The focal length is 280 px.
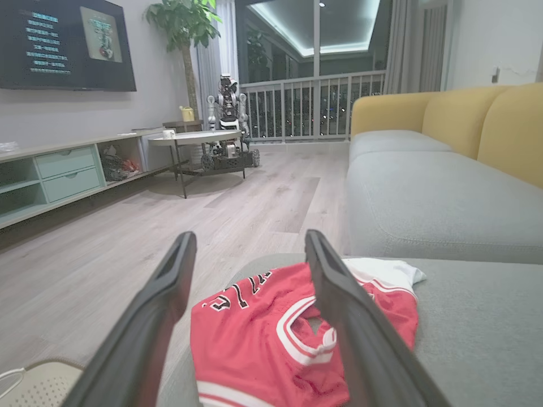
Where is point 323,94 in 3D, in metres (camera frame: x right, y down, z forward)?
(0.709, -1.498, 3.913)

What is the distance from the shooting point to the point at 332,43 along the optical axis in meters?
3.741

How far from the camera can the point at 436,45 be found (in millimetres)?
3225

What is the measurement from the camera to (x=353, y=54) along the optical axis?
369.9 centimetres

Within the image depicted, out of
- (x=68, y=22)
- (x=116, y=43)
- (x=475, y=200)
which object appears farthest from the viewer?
(x=116, y=43)

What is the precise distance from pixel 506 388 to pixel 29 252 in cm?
190.2

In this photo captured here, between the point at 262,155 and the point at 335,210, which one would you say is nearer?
the point at 335,210

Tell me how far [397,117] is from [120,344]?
10.035ft

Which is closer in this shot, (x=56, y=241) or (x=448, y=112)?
(x=56, y=241)

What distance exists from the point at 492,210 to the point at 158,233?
147.1 cm

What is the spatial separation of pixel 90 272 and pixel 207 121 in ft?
8.762

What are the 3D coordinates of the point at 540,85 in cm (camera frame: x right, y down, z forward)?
(107.5, -47.2, 115.1)

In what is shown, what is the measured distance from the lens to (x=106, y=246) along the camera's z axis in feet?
4.694

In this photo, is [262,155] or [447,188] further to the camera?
[262,155]

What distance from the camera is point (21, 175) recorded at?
5.146 ft

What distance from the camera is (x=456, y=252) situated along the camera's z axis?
2.016 feet

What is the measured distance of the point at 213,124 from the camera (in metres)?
3.002

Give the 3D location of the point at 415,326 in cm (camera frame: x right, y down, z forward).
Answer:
(15.9, 13.6, 30.9)

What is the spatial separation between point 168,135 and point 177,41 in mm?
1807

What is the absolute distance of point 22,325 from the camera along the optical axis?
33.74 inches

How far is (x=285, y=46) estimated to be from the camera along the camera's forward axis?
3.934 metres

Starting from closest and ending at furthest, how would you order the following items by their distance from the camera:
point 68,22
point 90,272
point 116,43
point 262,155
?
point 90,272
point 68,22
point 116,43
point 262,155

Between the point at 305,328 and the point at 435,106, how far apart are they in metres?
2.524
